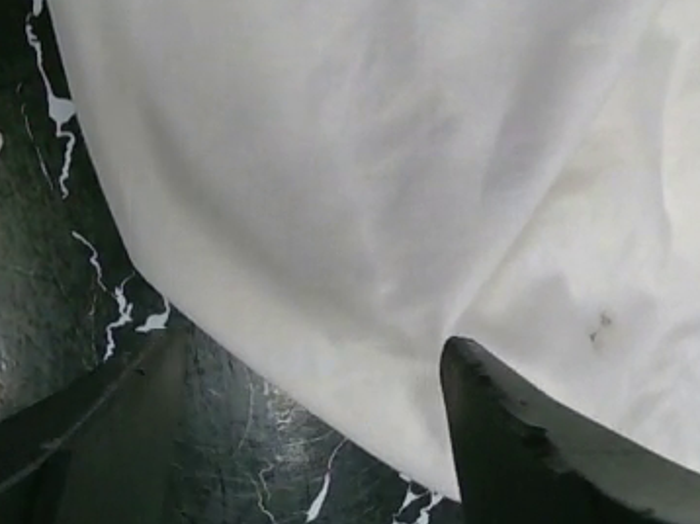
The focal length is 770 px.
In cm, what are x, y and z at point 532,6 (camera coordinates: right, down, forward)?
(4.6, -6.4, 19.2)

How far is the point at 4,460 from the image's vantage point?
82mm

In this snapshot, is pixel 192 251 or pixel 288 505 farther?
pixel 288 505

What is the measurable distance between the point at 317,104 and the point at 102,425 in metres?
0.110

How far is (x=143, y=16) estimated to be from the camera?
0.589ft

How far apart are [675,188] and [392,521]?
0.484ft

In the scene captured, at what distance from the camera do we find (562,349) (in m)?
0.219

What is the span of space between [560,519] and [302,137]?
12.4cm

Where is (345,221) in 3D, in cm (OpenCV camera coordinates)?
(-0.1, -1.0, 19.2)

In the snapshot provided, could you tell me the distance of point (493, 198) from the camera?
0.604 ft

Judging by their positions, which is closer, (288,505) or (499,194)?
(499,194)

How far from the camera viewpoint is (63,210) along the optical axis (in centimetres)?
21.5

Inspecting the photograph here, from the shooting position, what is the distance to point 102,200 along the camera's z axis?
8.55 inches

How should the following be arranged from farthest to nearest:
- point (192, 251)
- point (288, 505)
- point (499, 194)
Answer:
point (288, 505) → point (192, 251) → point (499, 194)

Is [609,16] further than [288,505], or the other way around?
[288,505]

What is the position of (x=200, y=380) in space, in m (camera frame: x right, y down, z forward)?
(-0.047, 0.037, 0.239)

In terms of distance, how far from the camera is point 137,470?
118mm

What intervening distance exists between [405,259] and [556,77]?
0.059m

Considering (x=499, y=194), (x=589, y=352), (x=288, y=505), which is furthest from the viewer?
(x=288, y=505)

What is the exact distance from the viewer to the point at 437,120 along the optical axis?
0.610 ft

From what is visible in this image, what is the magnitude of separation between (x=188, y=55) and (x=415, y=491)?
171mm

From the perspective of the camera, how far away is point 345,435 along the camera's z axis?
0.235m
